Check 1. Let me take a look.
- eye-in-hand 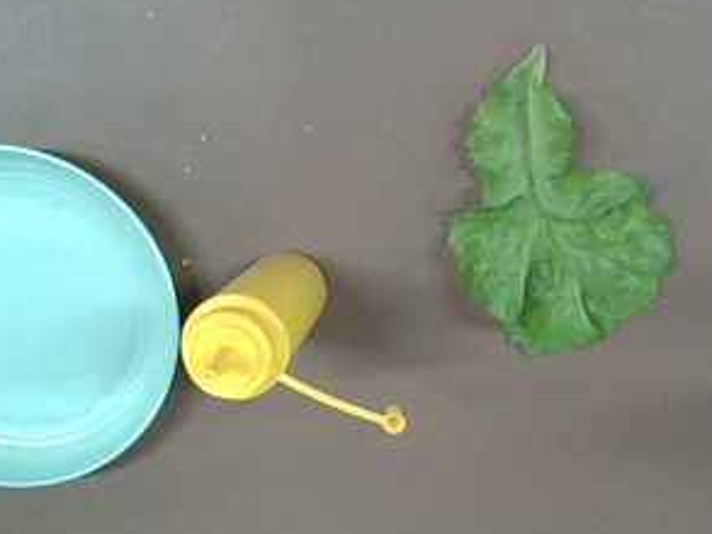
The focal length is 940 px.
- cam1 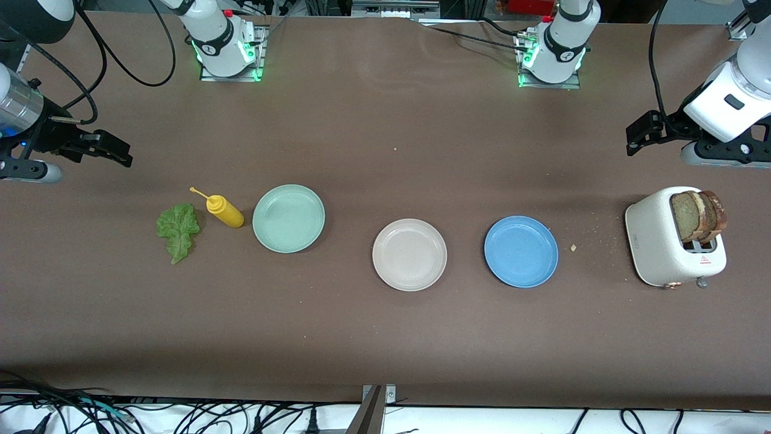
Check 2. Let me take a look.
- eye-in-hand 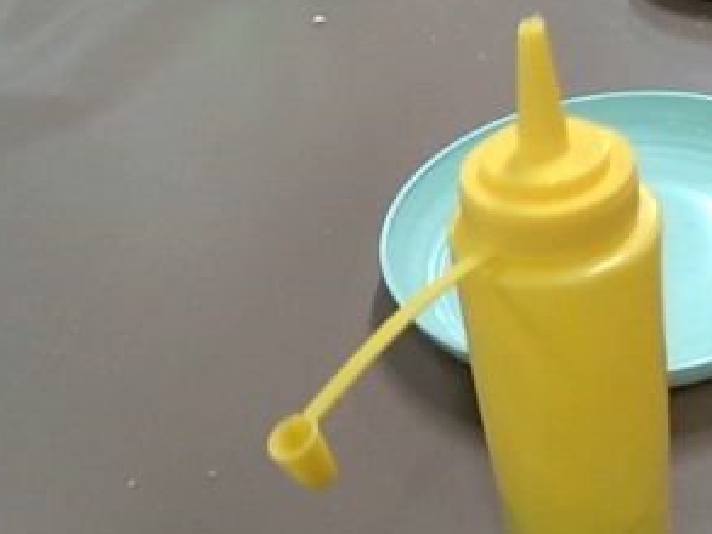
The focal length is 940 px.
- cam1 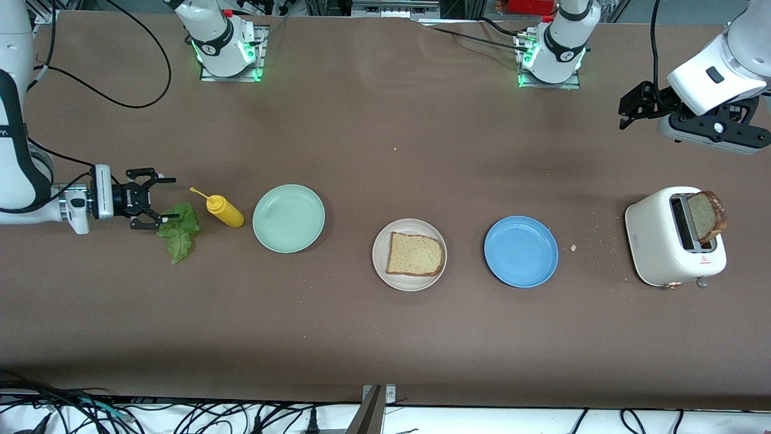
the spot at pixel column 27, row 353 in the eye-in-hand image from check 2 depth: 45 cm
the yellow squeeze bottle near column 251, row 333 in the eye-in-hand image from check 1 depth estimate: 40 cm
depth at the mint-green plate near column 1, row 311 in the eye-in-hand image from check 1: 57 cm
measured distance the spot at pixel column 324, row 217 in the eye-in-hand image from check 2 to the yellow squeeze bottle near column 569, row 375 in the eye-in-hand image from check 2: 29 cm
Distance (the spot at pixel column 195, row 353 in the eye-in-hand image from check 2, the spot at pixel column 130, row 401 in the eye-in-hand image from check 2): 3 cm
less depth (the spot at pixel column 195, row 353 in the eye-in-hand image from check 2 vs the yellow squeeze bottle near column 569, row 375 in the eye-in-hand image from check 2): The yellow squeeze bottle near column 569, row 375 in the eye-in-hand image from check 2
